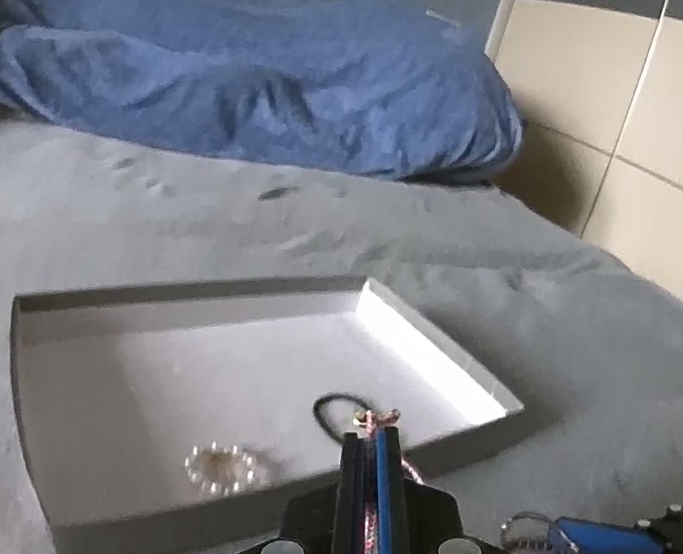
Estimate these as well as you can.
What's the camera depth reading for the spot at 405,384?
387 mm.
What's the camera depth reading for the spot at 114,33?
978 mm.
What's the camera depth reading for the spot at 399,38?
1201 mm.
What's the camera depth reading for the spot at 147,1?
1086 mm.
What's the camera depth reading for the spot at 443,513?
91 mm.
